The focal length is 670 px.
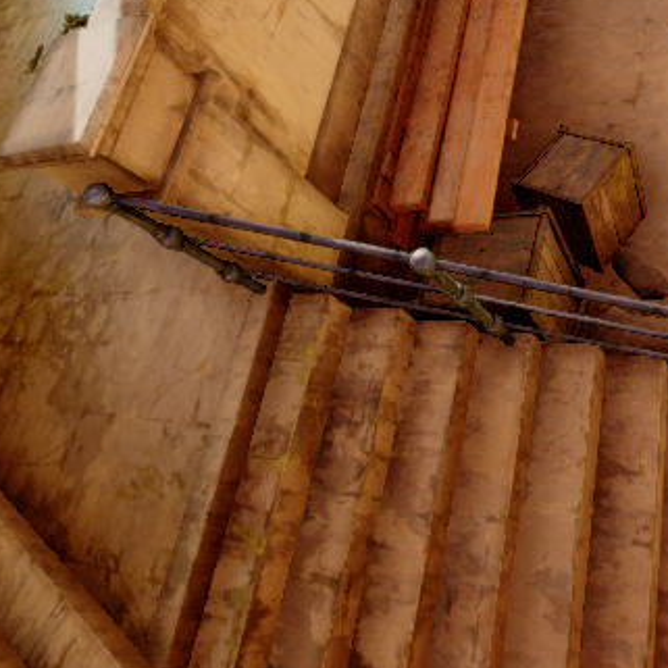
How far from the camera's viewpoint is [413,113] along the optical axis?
160 inches

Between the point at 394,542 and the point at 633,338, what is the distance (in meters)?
1.74

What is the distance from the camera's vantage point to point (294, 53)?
138 inches

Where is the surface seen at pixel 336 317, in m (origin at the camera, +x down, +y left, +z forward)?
(-0.09, -0.04, 3.44)

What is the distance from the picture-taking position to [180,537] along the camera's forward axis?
3.21 metres

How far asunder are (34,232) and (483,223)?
3165mm

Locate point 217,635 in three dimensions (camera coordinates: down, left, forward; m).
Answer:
(1.26, 0.45, 3.08)

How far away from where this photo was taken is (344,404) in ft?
11.0

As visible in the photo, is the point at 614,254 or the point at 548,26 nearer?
the point at 614,254

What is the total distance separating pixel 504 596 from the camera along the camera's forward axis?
302 cm

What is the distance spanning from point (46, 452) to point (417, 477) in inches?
80.7

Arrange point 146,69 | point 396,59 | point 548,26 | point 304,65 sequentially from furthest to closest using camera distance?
point 548,26 → point 396,59 → point 304,65 → point 146,69

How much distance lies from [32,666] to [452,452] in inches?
78.3

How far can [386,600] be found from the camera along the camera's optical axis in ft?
10.1

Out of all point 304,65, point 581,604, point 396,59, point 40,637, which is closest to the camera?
point 581,604

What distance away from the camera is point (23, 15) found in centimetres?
663

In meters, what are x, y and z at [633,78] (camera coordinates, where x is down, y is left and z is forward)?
(-2.04, -2.37, 4.80)

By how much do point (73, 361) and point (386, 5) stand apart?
2.86 metres

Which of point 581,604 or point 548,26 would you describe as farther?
point 548,26

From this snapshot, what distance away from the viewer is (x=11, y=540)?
3644 mm

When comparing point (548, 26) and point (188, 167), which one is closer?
point (188, 167)

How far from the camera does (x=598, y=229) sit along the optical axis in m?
3.94

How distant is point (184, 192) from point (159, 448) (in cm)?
131
